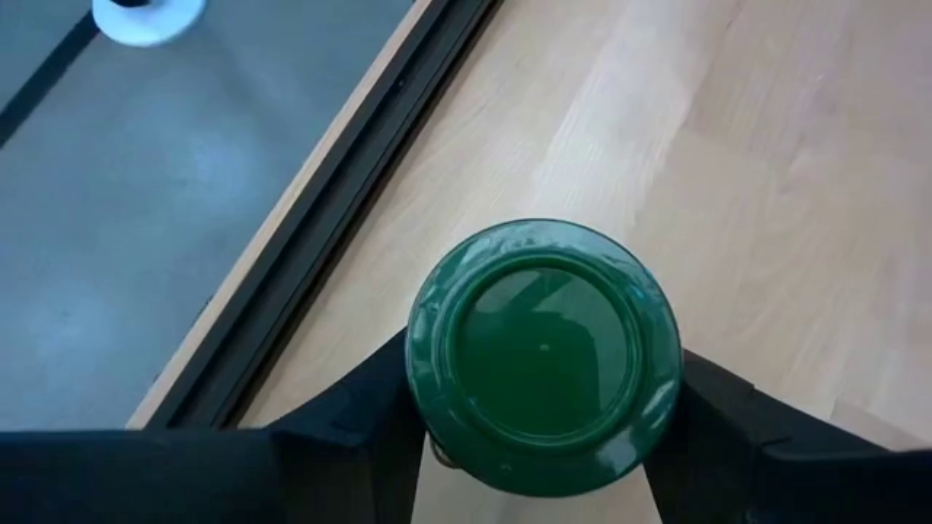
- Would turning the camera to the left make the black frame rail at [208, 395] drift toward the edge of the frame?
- No.
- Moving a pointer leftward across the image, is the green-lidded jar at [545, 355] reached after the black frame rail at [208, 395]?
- No.
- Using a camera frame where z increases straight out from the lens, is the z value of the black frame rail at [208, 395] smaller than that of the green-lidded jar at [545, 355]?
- No.
